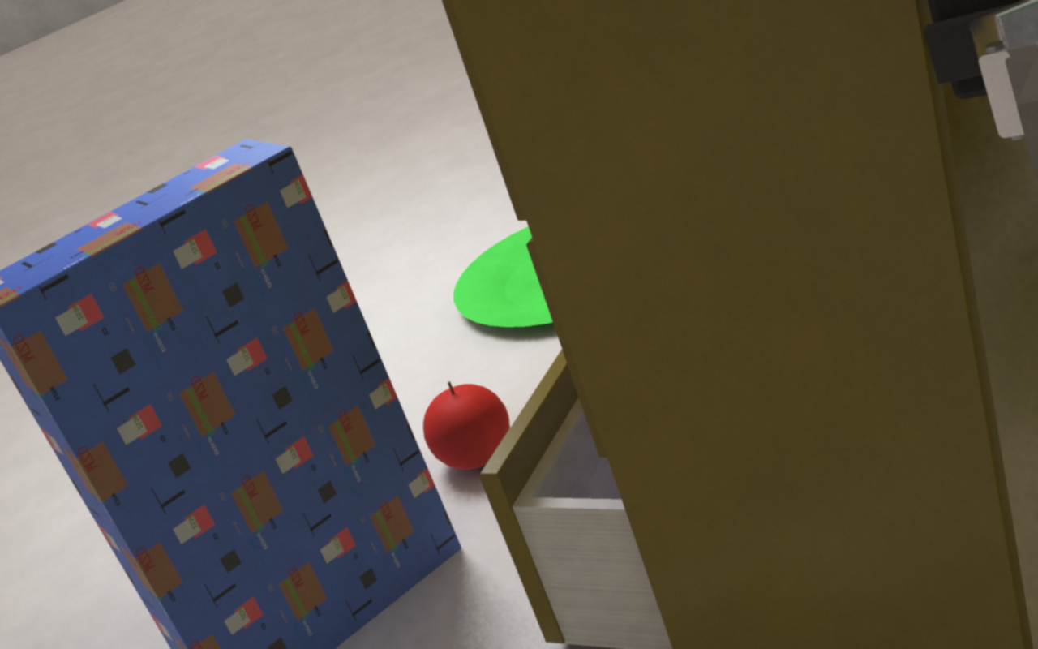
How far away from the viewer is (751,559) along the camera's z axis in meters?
0.616

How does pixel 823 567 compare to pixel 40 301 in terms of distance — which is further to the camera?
pixel 40 301

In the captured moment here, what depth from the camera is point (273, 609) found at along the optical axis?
769mm

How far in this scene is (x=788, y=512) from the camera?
0.590m

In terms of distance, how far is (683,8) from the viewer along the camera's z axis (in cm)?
47.3

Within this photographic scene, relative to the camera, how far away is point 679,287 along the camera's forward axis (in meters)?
0.544

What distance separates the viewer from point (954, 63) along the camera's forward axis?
384 millimetres

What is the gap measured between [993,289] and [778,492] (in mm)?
134

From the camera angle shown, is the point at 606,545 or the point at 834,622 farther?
the point at 606,545

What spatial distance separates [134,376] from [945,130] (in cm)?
43.9

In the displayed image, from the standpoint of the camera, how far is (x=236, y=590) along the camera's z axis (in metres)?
0.750

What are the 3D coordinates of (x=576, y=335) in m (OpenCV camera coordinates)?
(0.027, 0.005, 0.582)

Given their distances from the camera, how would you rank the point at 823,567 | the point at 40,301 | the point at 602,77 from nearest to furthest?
the point at 602,77, the point at 823,567, the point at 40,301

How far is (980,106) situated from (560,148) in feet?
0.579

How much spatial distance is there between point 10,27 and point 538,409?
3.084 meters

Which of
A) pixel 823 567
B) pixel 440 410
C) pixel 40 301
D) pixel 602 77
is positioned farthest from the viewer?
pixel 440 410

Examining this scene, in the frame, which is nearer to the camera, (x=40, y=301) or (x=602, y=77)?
(x=602, y=77)

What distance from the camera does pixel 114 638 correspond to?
0.889 m

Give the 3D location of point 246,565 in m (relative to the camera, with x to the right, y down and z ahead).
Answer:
(-0.163, 0.144, 0.751)

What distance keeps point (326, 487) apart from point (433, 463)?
0.189 meters

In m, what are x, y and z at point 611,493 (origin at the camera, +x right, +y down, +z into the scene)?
(0.057, 0.104, 0.774)

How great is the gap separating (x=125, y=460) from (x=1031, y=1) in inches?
20.42

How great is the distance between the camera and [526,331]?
1094mm
